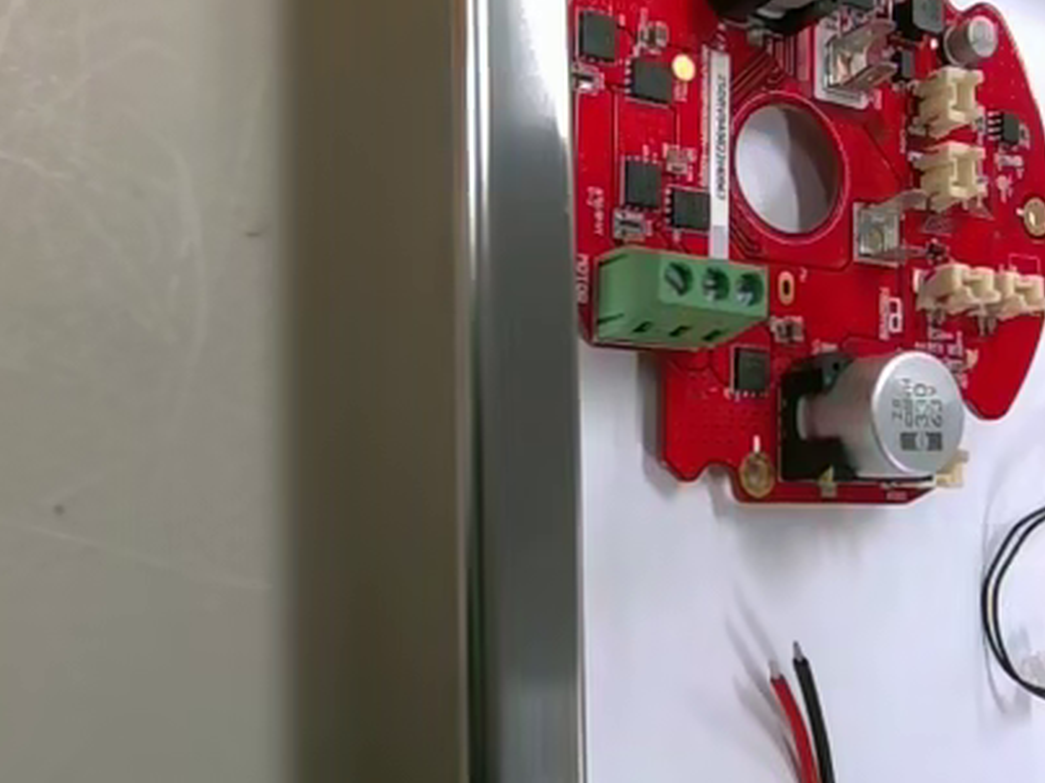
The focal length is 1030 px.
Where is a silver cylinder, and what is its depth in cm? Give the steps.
Location: (888, 413)
Opposite edges: (799, 414), (963, 414)
Span in the image = 963 - 799 = 164 px
Actual span ~ 2.2 cm
Depth = focal length * actual span / span in the image = 1030 * 2.2 / 164 = 13.8 cm
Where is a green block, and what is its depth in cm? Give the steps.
Location: (639, 299)
Opposite edges: (598, 293), (766, 307)
Span in the image = sqrt((766 - 598)**2 + (307 - 293)**2) = 169 px
Actual span ~ 2.1 cm
Depth = focal length * actual span / span in the image = 1030 * 2.1 / 169 = 12.8 cm
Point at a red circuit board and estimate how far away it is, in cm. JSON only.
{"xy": [815, 291], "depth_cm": 14.5}
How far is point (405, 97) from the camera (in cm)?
11.4
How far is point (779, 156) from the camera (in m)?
0.147
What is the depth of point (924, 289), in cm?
15.6
